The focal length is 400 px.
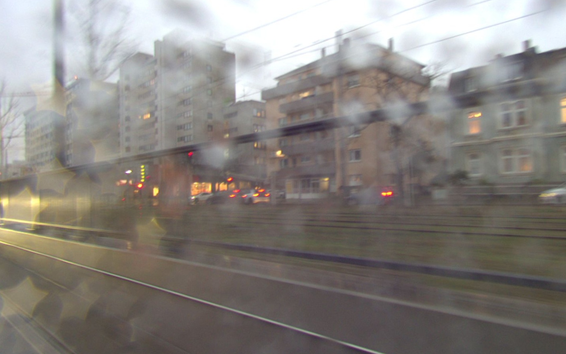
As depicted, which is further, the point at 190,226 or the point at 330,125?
the point at 330,125

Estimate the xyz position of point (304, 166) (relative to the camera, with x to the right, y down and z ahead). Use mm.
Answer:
(2833, -1413, 51490)

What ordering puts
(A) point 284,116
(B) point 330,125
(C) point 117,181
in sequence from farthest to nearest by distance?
(C) point 117,181 > (A) point 284,116 > (B) point 330,125

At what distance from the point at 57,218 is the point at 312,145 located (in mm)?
42432

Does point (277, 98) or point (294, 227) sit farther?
point (277, 98)

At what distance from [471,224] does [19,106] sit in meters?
18.0

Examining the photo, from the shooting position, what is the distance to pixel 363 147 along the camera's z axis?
4270cm

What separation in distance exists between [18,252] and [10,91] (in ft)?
40.5

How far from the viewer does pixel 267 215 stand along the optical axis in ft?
54.4

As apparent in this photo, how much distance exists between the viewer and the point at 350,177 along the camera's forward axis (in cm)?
4441

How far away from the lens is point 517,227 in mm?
8267

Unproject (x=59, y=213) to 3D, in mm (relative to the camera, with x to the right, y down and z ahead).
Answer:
(-3599, 575, 6763)

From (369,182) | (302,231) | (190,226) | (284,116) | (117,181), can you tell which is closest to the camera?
(302,231)

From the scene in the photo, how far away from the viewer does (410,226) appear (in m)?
9.43

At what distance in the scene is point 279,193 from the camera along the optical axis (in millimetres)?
62068

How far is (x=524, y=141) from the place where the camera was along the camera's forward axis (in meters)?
31.0

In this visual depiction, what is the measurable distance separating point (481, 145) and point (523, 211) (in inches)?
952

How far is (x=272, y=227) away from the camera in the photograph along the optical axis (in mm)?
10277

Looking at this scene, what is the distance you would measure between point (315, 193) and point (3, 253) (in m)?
43.0

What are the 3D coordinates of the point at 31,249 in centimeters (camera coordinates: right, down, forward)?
(-427, 120, 719)

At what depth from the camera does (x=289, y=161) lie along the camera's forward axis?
53.5m

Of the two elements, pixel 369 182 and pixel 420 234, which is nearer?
pixel 420 234

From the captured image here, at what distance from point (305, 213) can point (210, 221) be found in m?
4.71
